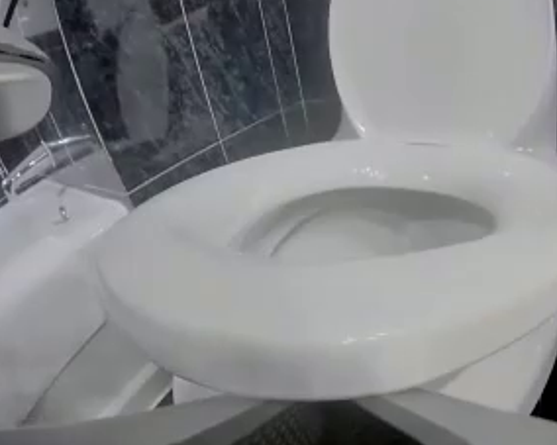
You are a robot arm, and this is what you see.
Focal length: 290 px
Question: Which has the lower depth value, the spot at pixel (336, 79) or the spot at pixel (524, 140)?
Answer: spot at pixel (524, 140)

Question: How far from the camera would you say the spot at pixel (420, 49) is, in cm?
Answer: 38.6

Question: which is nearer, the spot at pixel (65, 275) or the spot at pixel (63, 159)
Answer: spot at pixel (65, 275)

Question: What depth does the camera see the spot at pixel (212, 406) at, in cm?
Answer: 8.2

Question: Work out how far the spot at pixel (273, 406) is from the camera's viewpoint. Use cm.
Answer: 8.3

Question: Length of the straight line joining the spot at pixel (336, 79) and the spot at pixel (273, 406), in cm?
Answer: 50.9

